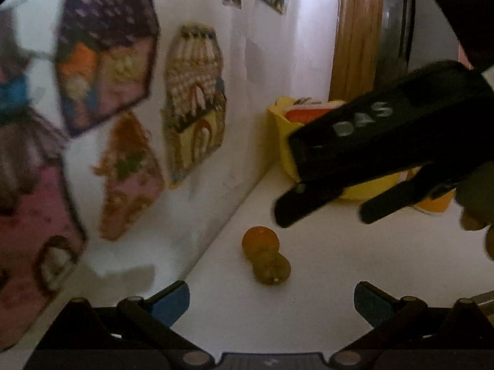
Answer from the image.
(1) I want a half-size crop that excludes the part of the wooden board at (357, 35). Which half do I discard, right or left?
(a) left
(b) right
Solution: b
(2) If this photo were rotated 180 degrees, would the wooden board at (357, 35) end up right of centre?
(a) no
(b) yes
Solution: a
